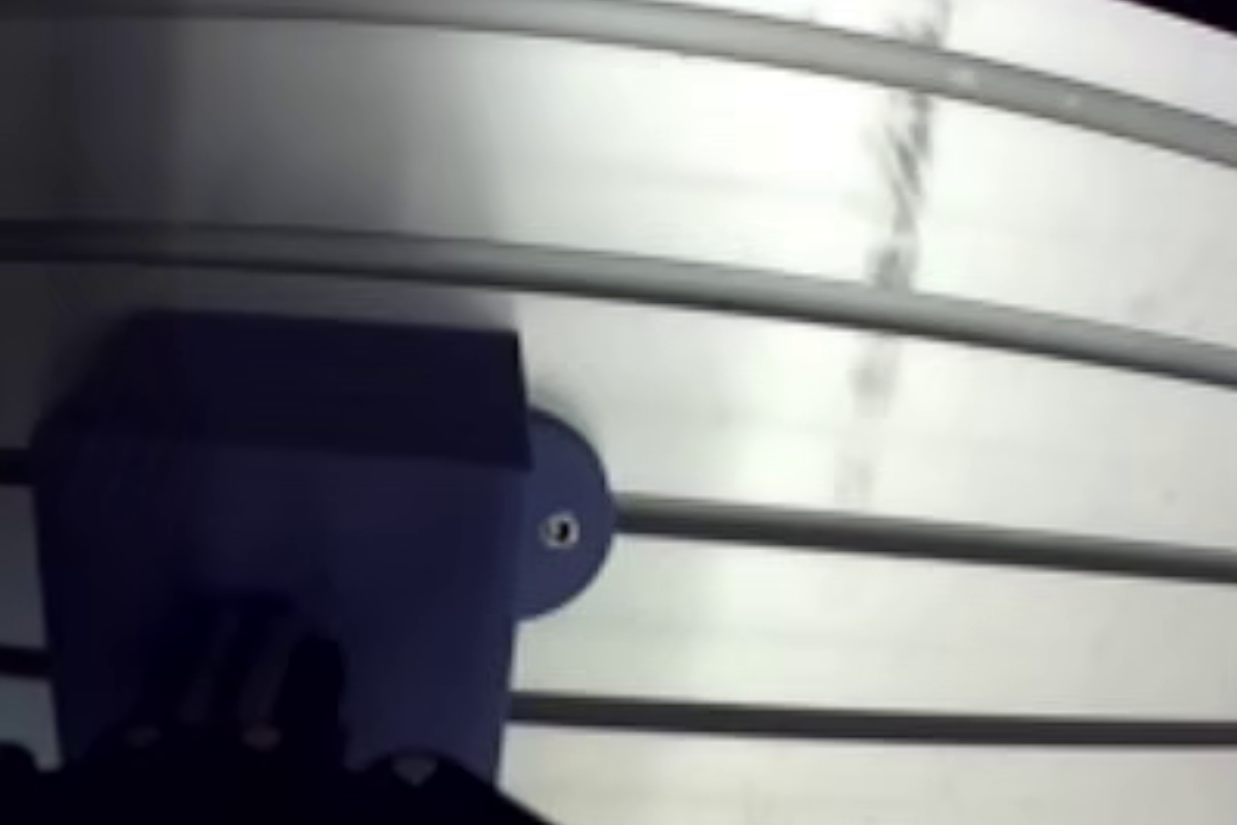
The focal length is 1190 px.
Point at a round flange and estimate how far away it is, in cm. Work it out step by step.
Location: (584, 482)
Edges: (564, 605), (574, 429)
Size in the image = sqrt((574 - 564)**2 + (605 - 429)**2) = 176 px
Physical size ~ 3.6 cm
Distance from the camera = focal length * physical size / size in the image = 1190 * 3.6 / 176 = 24.3 cm
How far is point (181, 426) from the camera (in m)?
0.172
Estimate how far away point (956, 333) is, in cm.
23.3
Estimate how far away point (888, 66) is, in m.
0.211
